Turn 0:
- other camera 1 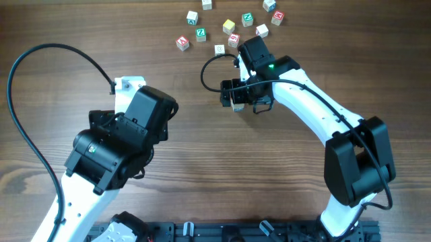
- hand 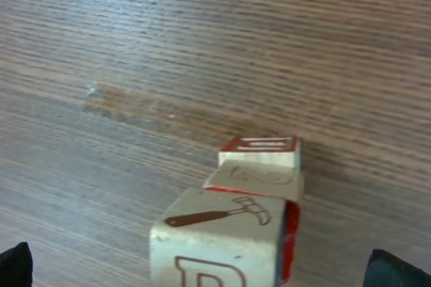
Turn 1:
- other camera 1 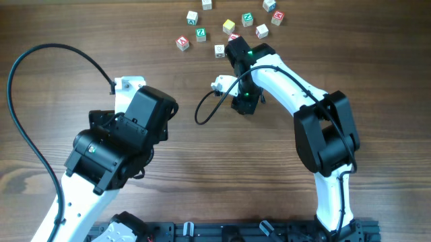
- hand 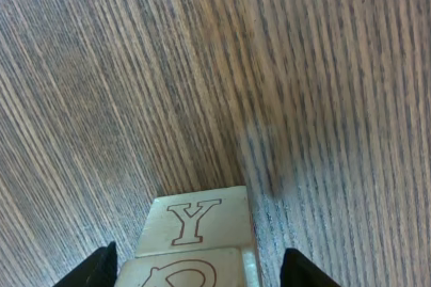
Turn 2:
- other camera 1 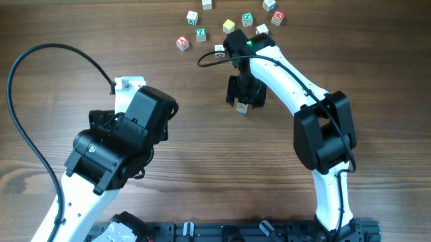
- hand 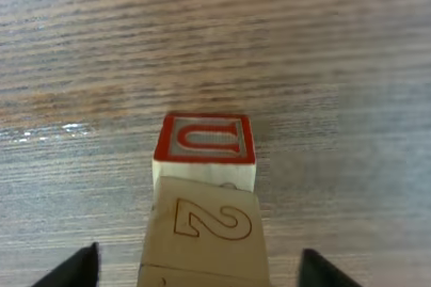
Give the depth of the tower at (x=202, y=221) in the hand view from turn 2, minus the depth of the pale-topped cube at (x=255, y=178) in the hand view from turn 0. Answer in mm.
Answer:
-27
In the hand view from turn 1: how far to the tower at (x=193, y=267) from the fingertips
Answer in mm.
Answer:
17
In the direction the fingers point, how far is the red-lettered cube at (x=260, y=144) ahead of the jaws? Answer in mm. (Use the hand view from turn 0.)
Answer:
59
